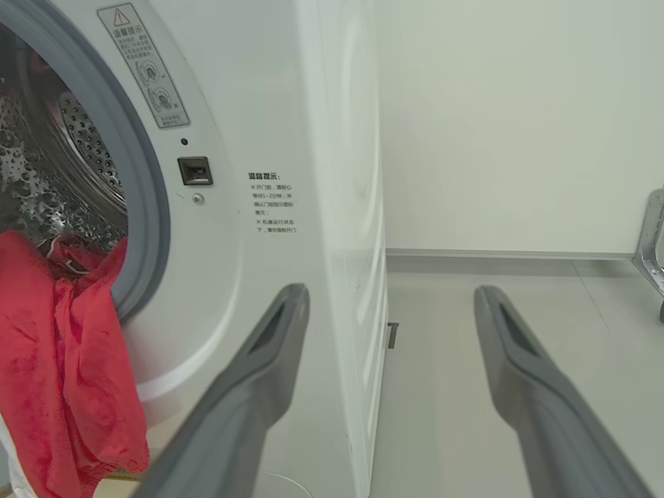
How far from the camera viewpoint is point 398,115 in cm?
92.3

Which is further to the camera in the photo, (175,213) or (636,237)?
(636,237)

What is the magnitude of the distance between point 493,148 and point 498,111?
0.244ft

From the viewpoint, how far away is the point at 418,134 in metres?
0.933

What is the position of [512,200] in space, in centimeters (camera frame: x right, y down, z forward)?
(41.5, -11.3, 95.8)

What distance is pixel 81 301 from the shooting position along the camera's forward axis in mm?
396

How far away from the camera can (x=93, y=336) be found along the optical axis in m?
0.377

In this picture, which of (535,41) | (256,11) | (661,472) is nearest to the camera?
(256,11)

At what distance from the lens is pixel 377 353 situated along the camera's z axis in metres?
0.646

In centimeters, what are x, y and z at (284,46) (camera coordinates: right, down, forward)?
(-2.7, -11.7, 26.3)

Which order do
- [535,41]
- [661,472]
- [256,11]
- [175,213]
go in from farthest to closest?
[535,41]
[661,472]
[175,213]
[256,11]

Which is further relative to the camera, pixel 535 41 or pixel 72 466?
pixel 535 41

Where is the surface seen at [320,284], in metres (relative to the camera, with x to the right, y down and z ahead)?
(-0.009, 0.029, 0.331)

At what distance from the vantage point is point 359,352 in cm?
45.3

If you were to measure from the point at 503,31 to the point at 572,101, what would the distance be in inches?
7.85

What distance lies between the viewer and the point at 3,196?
0.650 m

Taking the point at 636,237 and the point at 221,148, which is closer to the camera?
the point at 221,148

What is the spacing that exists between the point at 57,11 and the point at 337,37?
0.191 metres

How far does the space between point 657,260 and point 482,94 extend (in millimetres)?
593

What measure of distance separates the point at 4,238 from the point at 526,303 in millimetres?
923

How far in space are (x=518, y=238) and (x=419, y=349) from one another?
39.9 cm

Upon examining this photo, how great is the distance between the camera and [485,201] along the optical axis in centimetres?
96.9

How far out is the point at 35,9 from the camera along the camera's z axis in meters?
0.288
